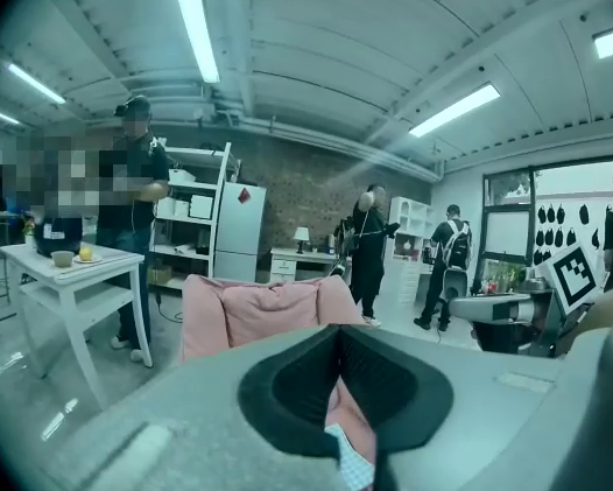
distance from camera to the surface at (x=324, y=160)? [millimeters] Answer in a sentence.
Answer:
The estimated depth of the surface at (x=324, y=160) from the camera is 2771 millimeters.
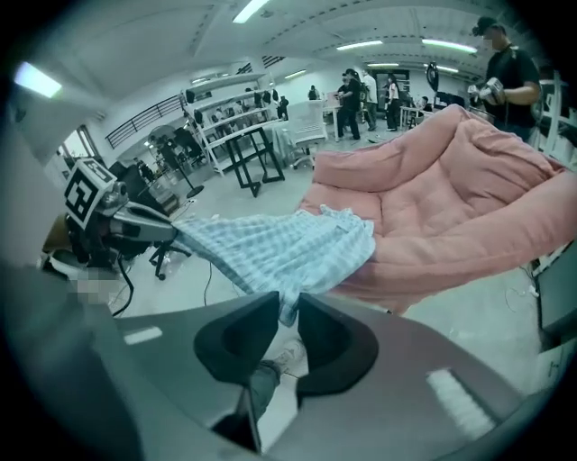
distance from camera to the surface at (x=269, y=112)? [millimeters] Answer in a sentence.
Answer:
The estimated depth of the surface at (x=269, y=112) from the camera is 2782 millimeters.
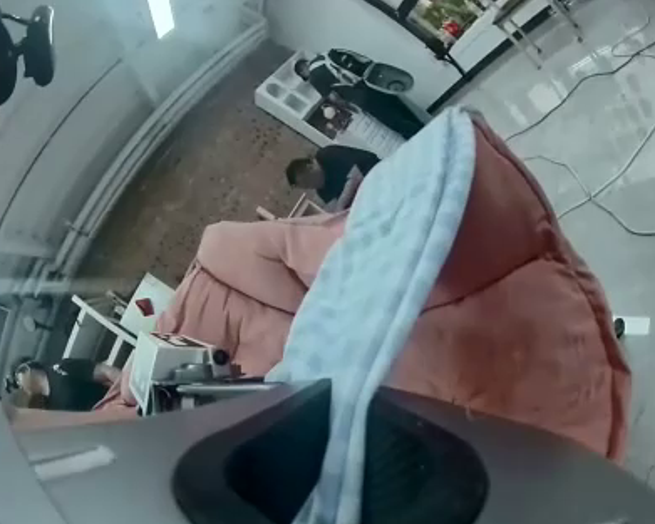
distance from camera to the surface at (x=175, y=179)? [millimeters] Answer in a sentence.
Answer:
The estimated depth of the surface at (x=175, y=179) from the camera is 2530 millimeters.
